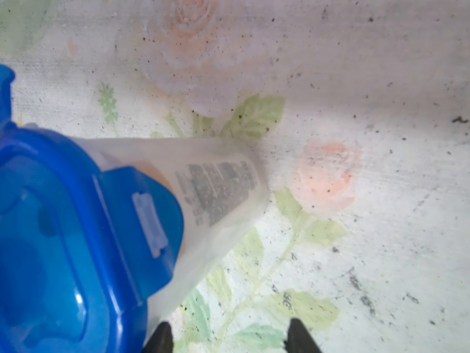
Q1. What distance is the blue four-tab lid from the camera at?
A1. ~76 mm.

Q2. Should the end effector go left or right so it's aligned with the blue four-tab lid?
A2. Left.

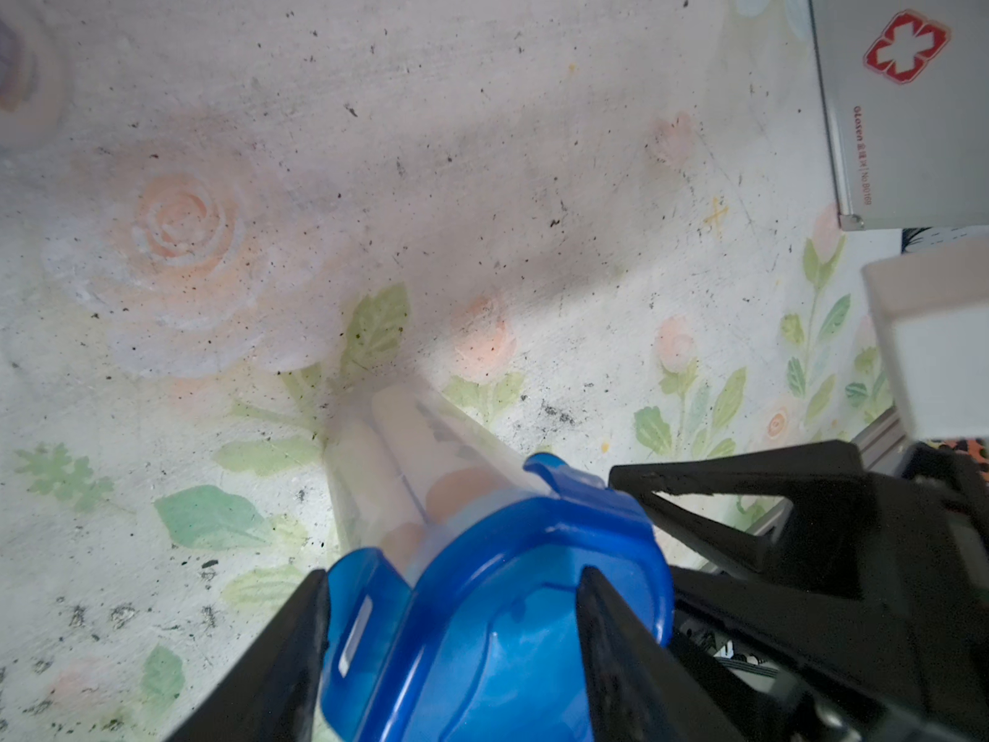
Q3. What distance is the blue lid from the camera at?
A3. ~88 mm.

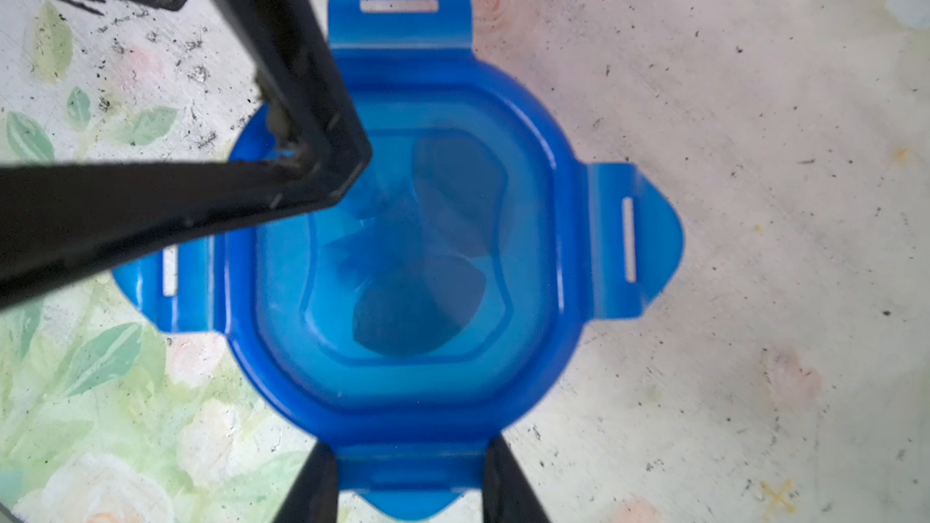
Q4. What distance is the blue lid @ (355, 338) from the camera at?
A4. ~87 mm.

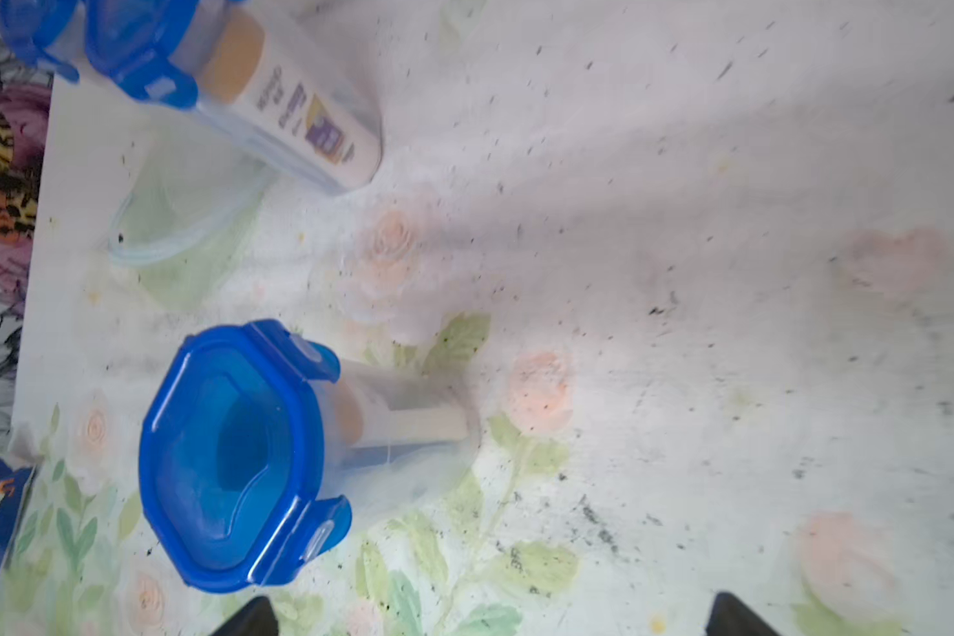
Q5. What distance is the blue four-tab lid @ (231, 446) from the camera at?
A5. ~158 mm.

